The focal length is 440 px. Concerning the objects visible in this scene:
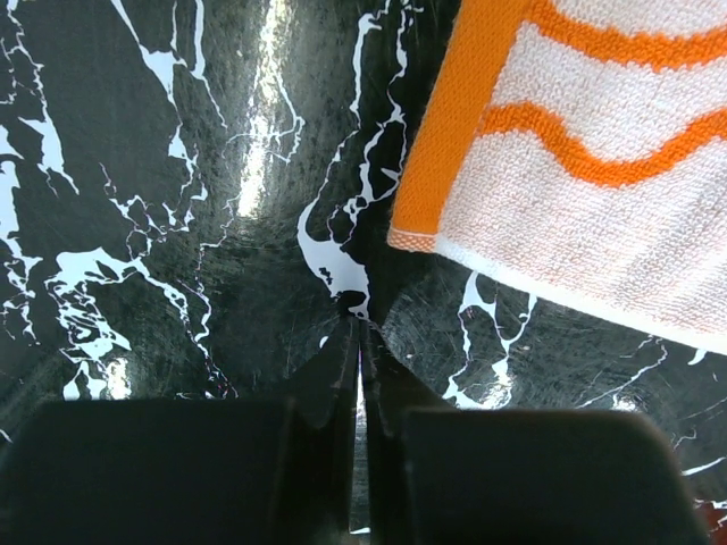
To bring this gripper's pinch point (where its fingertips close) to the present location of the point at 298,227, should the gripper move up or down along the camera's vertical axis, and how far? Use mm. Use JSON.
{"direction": "up", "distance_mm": 34}

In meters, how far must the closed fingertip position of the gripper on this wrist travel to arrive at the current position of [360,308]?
0.009

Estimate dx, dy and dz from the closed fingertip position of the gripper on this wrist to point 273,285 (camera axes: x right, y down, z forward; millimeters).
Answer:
(-28, -16, -6)

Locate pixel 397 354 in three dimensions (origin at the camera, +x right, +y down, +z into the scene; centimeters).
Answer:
(1.1, 2.8, 15.7)

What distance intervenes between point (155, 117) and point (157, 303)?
0.208ft

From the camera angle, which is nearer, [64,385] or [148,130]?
[148,130]

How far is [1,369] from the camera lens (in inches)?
6.79

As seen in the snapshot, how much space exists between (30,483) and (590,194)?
13.0 centimetres

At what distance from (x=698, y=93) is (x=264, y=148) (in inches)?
4.25

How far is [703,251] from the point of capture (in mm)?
126

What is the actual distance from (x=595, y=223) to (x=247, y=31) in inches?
4.14

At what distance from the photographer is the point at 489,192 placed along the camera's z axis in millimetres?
121

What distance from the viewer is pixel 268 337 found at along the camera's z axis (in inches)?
6.15

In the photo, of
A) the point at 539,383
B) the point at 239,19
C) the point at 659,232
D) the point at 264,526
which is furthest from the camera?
the point at 539,383

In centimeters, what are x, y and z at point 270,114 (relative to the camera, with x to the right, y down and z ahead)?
(-2.4, -4.2, 11.4)

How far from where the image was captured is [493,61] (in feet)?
0.326

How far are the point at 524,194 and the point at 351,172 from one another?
0.048 meters

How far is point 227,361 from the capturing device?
16.3 centimetres

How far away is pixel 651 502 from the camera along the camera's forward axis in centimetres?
2.9

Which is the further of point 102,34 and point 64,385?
point 64,385

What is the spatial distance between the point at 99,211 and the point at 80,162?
15 mm

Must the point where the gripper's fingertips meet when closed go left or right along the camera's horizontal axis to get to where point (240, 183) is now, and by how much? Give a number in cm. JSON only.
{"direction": "left", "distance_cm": 3.3}

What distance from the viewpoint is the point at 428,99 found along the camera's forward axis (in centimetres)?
11.0

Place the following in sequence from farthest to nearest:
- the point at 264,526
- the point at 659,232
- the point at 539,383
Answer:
1. the point at 539,383
2. the point at 659,232
3. the point at 264,526

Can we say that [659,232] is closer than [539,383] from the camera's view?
Yes

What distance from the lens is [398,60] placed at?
10.6 centimetres

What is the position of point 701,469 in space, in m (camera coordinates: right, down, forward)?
(0.141, 0.081, 0.184)
